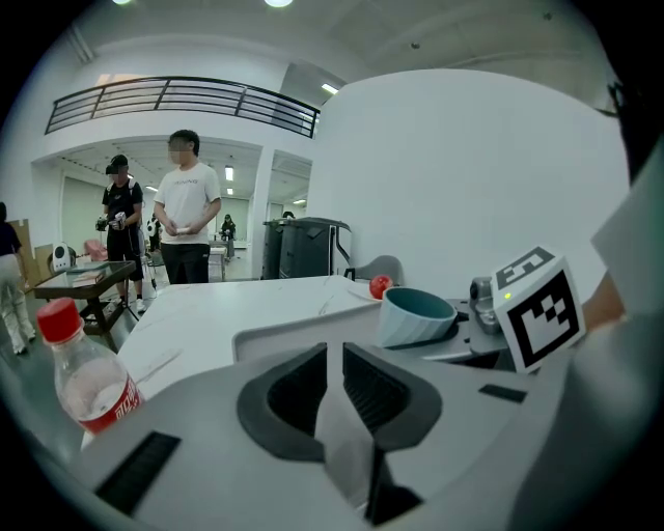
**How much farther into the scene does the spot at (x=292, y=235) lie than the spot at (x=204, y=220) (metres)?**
About 0.52 metres.

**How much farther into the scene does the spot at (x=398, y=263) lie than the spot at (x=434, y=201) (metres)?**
About 0.26 metres.

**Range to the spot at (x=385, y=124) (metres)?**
About 1.39 metres.

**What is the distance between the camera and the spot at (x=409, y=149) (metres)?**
About 1.23 metres.

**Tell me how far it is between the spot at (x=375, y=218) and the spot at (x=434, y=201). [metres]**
About 0.64 metres.

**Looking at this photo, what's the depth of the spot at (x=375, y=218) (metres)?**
About 1.63 metres.

